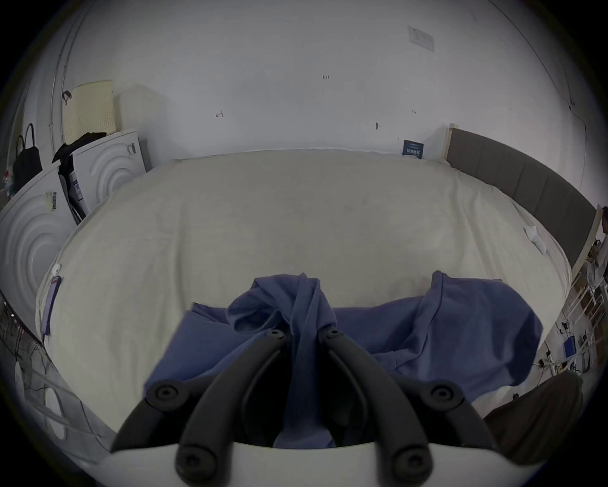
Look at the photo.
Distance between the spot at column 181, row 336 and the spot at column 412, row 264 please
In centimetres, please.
About 30.4 centimetres

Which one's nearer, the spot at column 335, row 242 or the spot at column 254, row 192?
The spot at column 335, row 242

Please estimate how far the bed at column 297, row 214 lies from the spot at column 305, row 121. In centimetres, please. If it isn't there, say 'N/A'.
About 90.7 centimetres

